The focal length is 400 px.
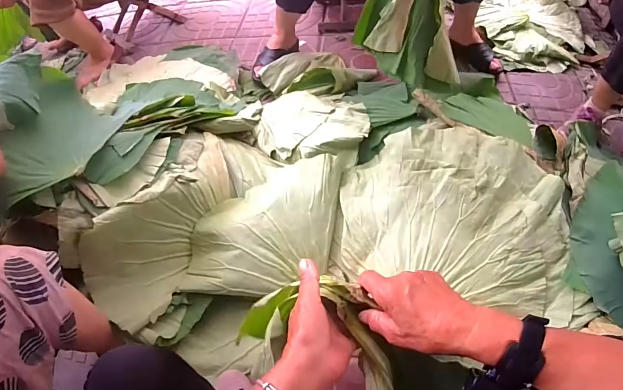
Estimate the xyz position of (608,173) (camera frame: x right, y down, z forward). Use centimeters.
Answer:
(69.9, -5.2, 76.3)

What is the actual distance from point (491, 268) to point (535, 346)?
42.4 cm

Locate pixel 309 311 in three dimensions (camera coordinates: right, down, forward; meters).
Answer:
(-0.002, 0.102, 0.345)

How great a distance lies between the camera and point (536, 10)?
134.2 cm

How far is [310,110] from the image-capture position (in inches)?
36.10

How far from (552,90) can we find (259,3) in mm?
1112

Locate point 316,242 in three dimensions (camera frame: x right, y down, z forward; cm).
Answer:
(0.9, 9.1, 78.0)

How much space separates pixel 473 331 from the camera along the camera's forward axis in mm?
305

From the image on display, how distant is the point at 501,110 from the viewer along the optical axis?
87.5cm

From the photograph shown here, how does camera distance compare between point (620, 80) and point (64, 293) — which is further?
point (620, 80)

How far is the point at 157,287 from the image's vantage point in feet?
2.422

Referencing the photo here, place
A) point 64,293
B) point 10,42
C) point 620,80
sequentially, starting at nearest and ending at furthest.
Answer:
point 64,293, point 620,80, point 10,42

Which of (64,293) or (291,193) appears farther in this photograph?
(291,193)

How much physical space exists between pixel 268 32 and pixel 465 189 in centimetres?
92.2

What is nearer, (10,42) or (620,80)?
(620,80)

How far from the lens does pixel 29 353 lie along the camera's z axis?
423 millimetres

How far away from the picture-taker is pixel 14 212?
0.541 m

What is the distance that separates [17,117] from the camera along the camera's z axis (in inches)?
22.98

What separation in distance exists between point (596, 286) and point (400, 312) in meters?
0.531

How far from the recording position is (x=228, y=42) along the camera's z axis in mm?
1309

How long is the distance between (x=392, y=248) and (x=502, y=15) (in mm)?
1068

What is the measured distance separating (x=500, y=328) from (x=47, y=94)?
890mm

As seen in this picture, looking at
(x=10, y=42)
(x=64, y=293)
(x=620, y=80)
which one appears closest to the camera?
(x=64, y=293)
